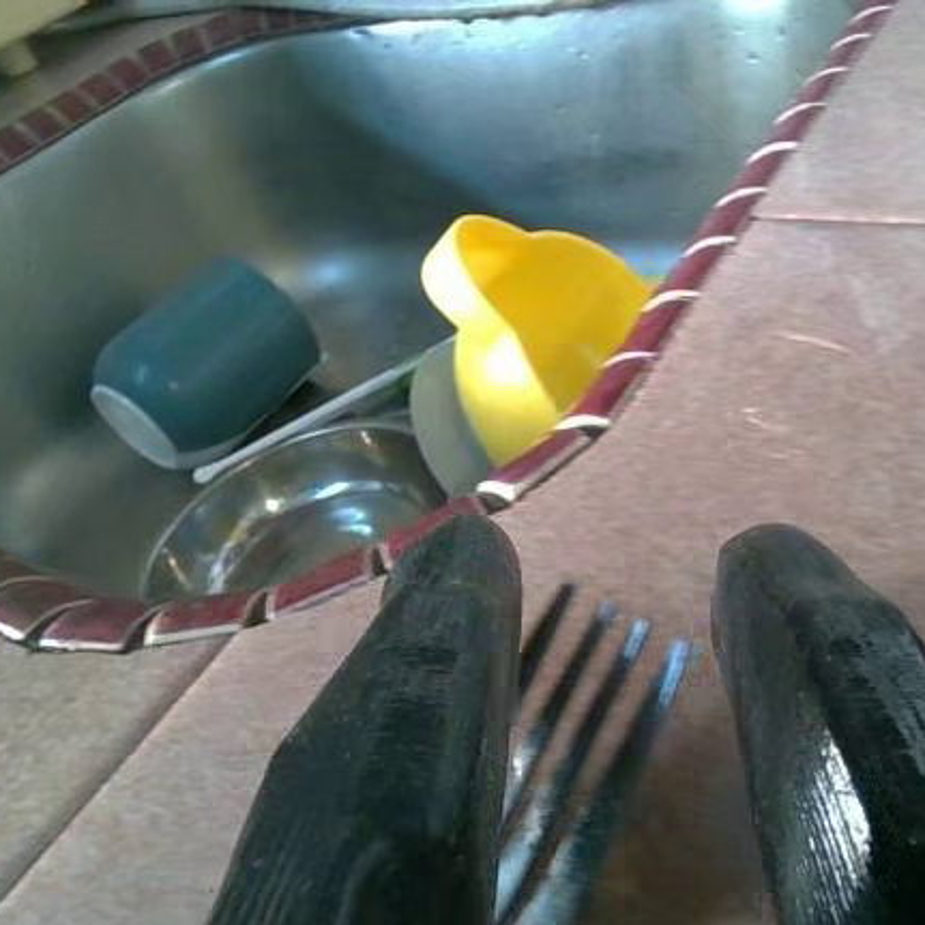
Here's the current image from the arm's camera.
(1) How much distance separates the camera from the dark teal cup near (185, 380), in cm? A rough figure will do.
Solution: It's roughly 42 cm from the lens.
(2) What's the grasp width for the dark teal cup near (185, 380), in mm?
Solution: Probably around 108 mm.
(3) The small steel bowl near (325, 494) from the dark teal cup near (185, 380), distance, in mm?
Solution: My estimate is 96 mm.
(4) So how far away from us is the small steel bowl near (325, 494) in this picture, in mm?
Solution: Close to 390 mm.
